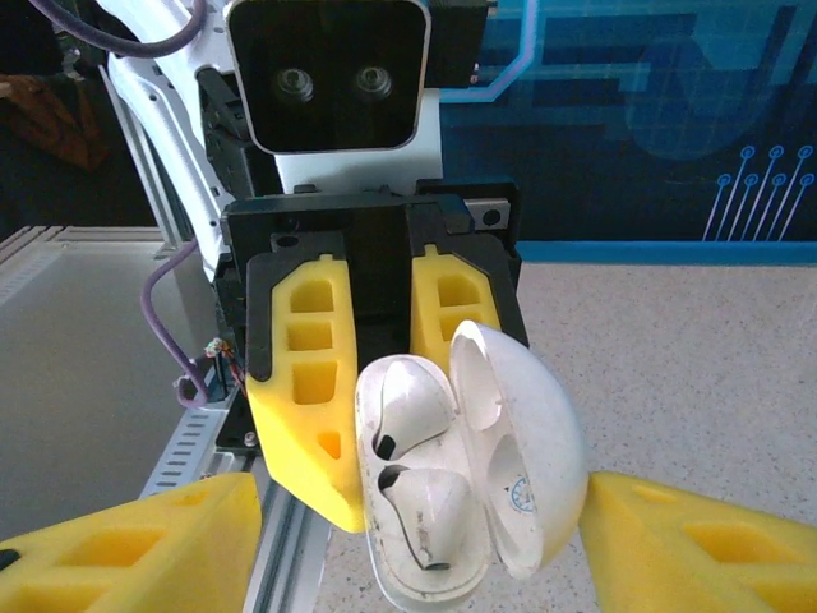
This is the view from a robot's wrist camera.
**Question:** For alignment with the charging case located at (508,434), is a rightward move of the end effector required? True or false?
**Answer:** True.

